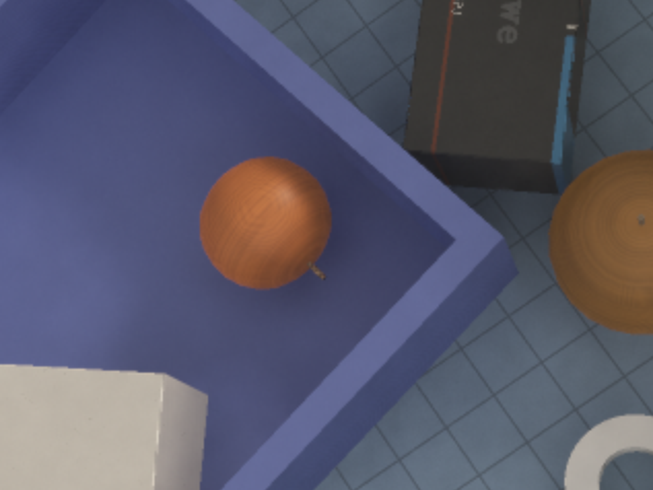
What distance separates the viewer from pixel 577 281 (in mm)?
712

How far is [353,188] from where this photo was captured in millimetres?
797

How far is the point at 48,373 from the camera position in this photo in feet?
2.39

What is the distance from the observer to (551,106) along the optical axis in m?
0.73

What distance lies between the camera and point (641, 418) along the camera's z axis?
73.3cm

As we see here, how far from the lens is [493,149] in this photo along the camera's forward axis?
73.2cm

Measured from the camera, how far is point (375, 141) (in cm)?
72.4

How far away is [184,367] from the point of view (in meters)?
0.79

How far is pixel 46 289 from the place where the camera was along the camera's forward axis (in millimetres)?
816
